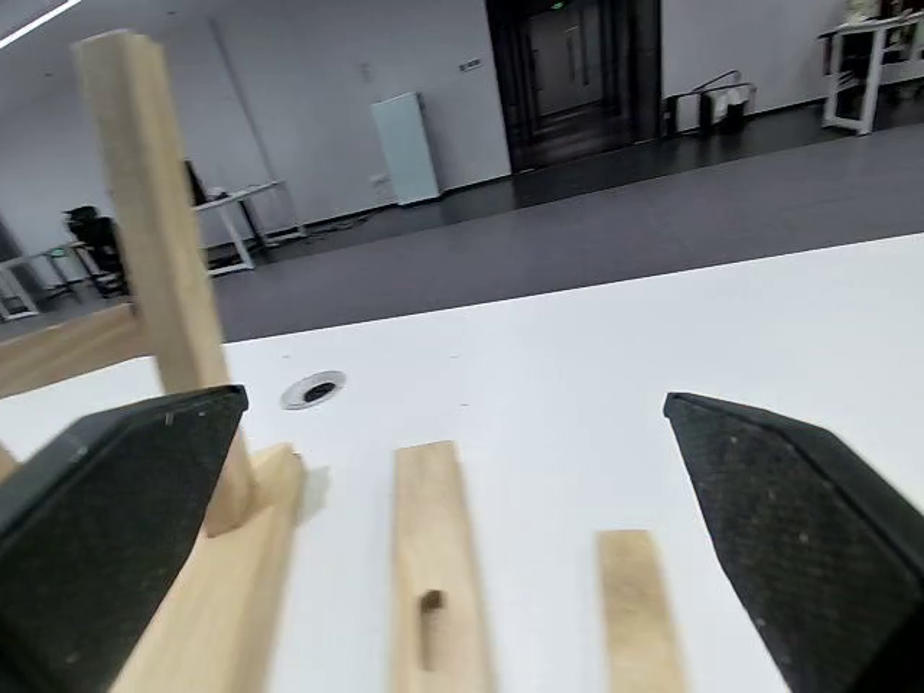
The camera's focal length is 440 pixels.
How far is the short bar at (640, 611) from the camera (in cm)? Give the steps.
Physical size ≈ 2.4 cm
Opposite edges: (602, 616), (671, 608)
Size in the image = √((671 - 602)² + (616 - 608)²) = 69 px
Depth = focal length × physical size / size in the image = 440 × 2.4 / 69 = 15.3 cm
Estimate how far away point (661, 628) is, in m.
0.152
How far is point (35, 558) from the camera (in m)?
0.047
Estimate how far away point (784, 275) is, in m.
0.351
